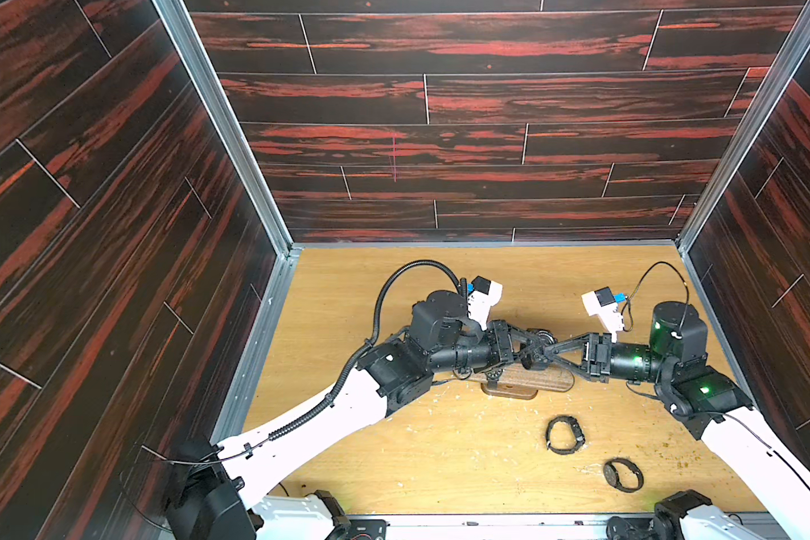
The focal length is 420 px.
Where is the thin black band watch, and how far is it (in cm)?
(609, 470), 81.5 cm
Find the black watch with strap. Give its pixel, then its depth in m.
(579, 438), 0.838 m
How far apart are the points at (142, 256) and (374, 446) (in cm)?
55.7
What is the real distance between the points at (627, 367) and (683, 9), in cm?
67.1
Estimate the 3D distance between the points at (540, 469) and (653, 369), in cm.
36.1
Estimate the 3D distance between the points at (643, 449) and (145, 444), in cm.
93.6
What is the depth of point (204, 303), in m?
0.913
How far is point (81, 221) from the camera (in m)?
0.606
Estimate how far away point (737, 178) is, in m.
1.022
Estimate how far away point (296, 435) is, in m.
0.451
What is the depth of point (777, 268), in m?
0.892
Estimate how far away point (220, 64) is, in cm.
85.9
